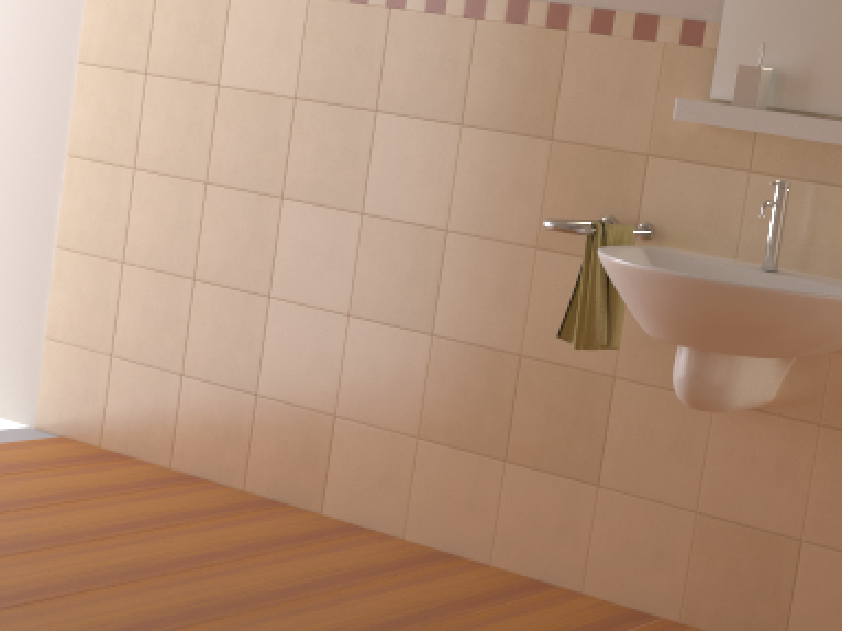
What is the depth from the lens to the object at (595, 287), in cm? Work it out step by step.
Edge pixels: (605, 218), (587, 349)
True span across the view ≈ 30.4 cm
Span in the image = sqrt((605 - 587)^2 + (349 - 218)^2) = 132 px
Focal length ≈ 1950 px
Depth = focal length * true span / span in the image = 1950 * 30.4 / 132 = 449.1 cm
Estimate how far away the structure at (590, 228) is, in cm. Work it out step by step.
Edge pixels: (541, 223), (654, 229)
True span across the view ≈ 26.0 cm
Span in the image = sqrt((654 - 541)^2 + (229 - 223)^2) = 113 px
Depth = focal length * true span / span in the image = 1950 * 26.0 / 113 = 448.7 cm
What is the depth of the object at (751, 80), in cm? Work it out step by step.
Edge pixels: (760, 44), (753, 108)
True span across the view ≈ 14.5 cm
Span in the image = sqrt((760 - 753)^2 + (108 - 44)^2) = 64 px
Depth = focal length * true span / span in the image = 1950 * 14.5 / 64 = 441.8 cm
